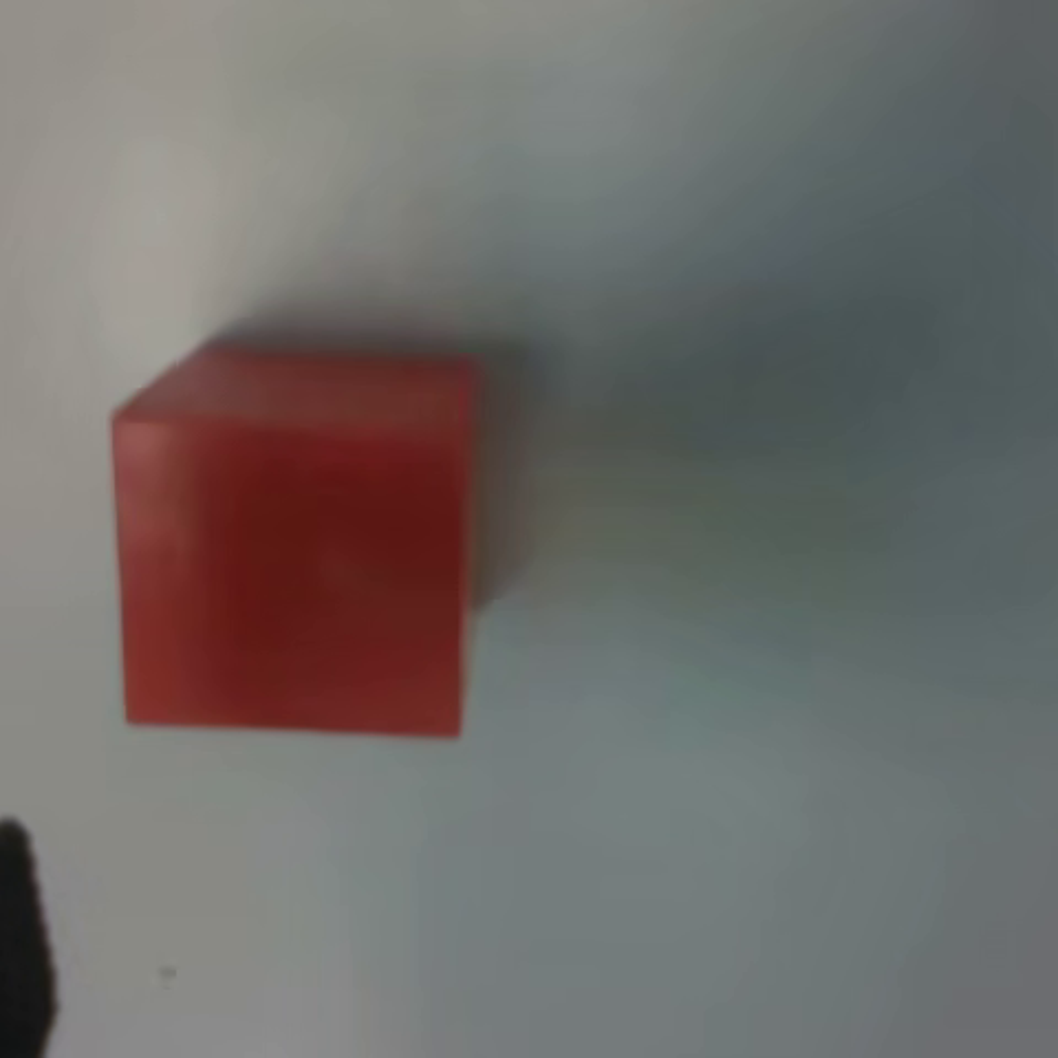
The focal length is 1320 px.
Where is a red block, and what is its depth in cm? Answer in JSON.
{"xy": [296, 486], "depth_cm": 14.2}
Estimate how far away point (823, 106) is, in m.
0.15
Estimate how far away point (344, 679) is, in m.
0.15
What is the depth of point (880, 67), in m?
0.15
